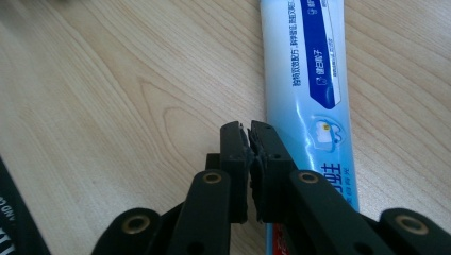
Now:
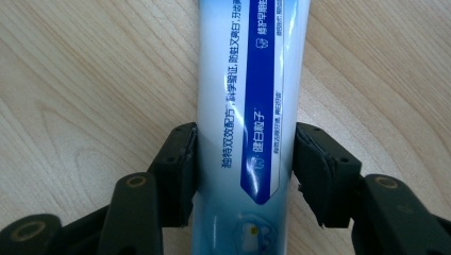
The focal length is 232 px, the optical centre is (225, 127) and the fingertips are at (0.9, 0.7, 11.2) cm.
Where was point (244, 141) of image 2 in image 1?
[308, 68]
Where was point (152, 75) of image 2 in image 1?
[224, 54]
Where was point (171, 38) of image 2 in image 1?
[237, 29]
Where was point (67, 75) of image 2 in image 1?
[160, 58]
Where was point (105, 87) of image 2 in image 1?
[188, 64]
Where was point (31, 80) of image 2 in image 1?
[135, 63]
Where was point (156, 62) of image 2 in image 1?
[226, 45]
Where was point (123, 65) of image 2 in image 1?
[202, 49]
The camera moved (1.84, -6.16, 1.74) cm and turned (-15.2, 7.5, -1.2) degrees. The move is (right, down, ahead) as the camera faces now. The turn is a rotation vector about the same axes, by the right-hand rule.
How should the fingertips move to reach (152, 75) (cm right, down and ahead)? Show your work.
Same point in image 1: (224, 54)
Lens distortion: small
Corrected for the turn = (224, 54) rotated by (15.2, -7.5, 1.2) degrees = (194, -23)
Shift in y = -23 − 75 = -98 px
Pixels from centre = -23 − 127 = -150 px
Depth = (focal length × move down − pixels from centre × move ahead) ÷ shift = (232 × (-6.16) − (-150) × 1.74) ÷ (-98) = (-1429.12 − (-261)) ÷ (-98) = -1168.12 ÷ (-98) = 11.9 cm
Right of the camera = (x − centre x) × depth ÷ focal length = (152 − 225) × 11.9 ÷ 232 = -3.7 cm
Down from the camera = (y − centre y) × depth ÷ focal length = (75 − 127) × 11.9 ÷ 232 = -2.7 cm
From the fingertips = (right, down, depth) − fingertips = (-3.7, -2.7, 11.9) − (0.9, 0.7, 11.2) = (-4.6, -3.4, 0.7) cm
Between the fingers? no
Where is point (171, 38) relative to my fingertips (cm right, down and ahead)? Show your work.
Same point in image 1: (237, 29)
Lens distortion: small
Corrected for the turn = (237, 29) rotated by (15.2, -7.5, 1.2) degrees = (209, -55)
Shift in y = -55 − 38 = -93 px
Pixels from centre = -55 − 127 = -182 px
Depth = (focal length × move down − pixels from centre × move ahead) ÷ shift = (232 × (-6.16) − (-182) × 1.74) ÷ (-93) = (-1429.12 − (-316.68)) ÷ (-93) = -1112.44 ÷ (-93) = 12.0 cm
Right of the camera = (x − centre x) × depth ÷ focal length = (171 − 225) × 12.0 ÷ 232 = -2.8 cm
Down from the camera = (y − centre y) × depth ÷ focal length = (38 − 127) × 12.0 ÷ 232 = -4.6 cm
From the fingertips = (right, down, depth) − fingertips = (-2.8, -4.6, 12.0) − (0.9, 0.7, 11.2) = (-3.7, -5.3, 0.8) cm
Between the fingers? no
